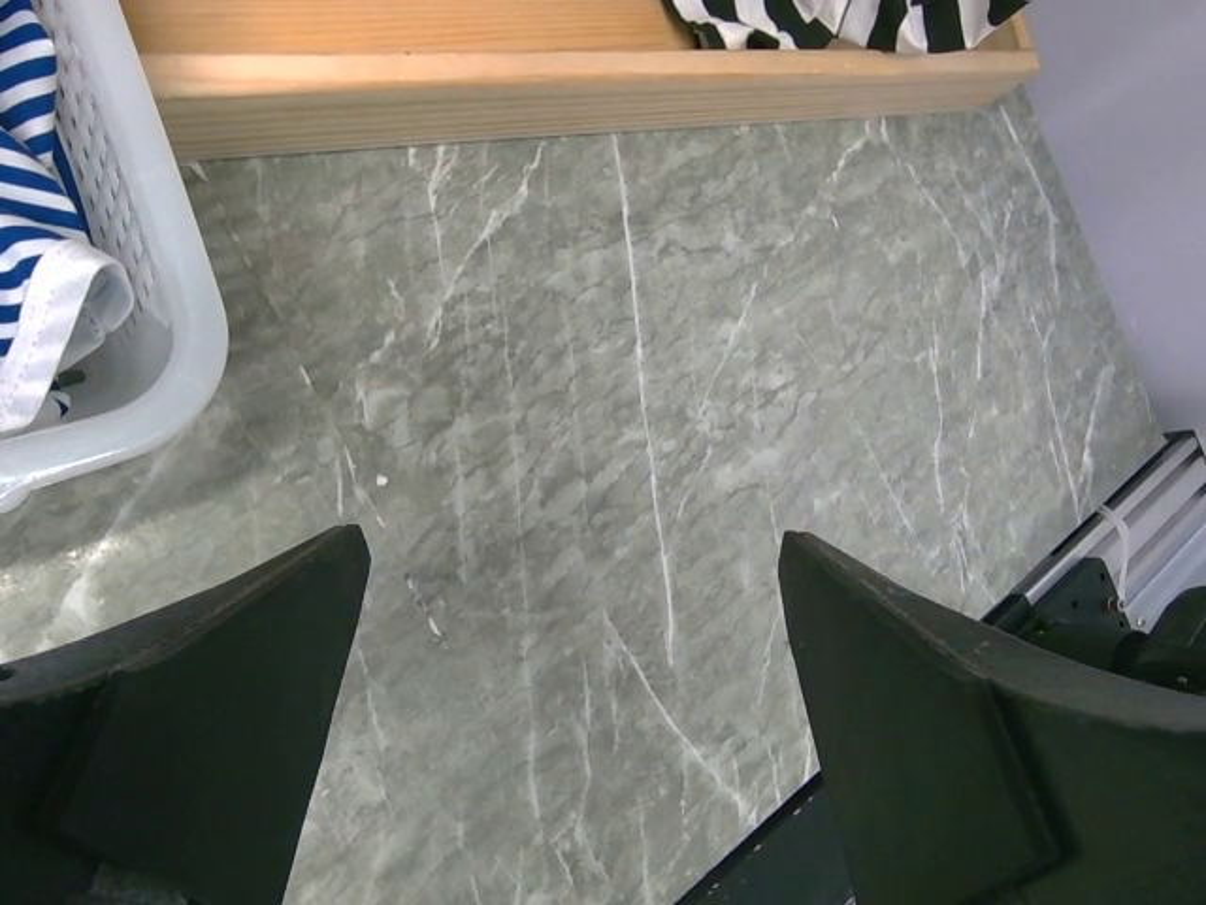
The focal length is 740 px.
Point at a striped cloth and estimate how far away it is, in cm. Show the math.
Location: (897, 27)
Edge pixels: (692, 26), (997, 26)
Size in pixels = 997 − 692 = 305 px
Actual size ≈ 16.7 cm
Distance from the camera = focal length × actual size / size in pixels = 740 × 16.7 / 305 = 40.5 cm
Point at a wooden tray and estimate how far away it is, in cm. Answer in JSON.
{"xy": [253, 76], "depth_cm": 27.7}
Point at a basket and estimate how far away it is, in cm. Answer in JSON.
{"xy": [153, 376], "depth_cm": 21.5}
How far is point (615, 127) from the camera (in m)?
0.402
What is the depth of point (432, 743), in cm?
32.7
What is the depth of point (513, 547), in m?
0.354
